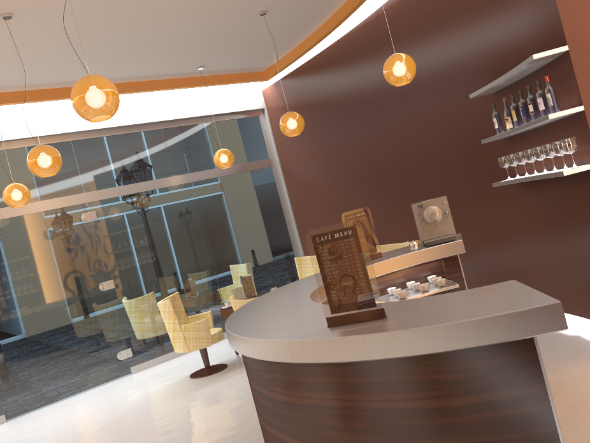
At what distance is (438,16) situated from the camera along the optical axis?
19.7ft

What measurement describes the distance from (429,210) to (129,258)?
5.14 metres

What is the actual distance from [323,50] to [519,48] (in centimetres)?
378

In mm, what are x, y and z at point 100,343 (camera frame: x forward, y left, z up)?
(7755, 2675, -1686)

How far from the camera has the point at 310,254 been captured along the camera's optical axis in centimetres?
239

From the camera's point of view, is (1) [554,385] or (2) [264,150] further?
(2) [264,150]

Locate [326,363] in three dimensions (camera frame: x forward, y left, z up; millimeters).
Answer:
(2285, -127, -573)

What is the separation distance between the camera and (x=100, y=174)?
8061mm

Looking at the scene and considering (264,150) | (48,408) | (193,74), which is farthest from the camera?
(264,150)

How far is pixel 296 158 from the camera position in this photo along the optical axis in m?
9.30

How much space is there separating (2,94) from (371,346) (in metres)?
6.61

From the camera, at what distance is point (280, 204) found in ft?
31.8

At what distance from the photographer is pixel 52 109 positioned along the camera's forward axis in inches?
304

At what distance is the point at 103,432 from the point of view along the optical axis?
5.54 m

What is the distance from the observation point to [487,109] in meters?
5.61

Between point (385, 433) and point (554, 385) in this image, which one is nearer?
point (385, 433)

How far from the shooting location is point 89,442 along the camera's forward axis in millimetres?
5348

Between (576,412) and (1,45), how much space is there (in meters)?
5.94

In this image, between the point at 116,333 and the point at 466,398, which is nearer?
the point at 466,398

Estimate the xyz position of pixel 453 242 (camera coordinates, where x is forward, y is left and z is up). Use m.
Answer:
(4.25, -1.18, -0.16)

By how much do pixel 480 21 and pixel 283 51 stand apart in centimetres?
367

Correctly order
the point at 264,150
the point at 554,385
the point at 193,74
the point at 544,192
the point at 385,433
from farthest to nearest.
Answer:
the point at 264,150 → the point at 193,74 → the point at 544,192 → the point at 554,385 → the point at 385,433

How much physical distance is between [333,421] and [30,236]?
249 inches
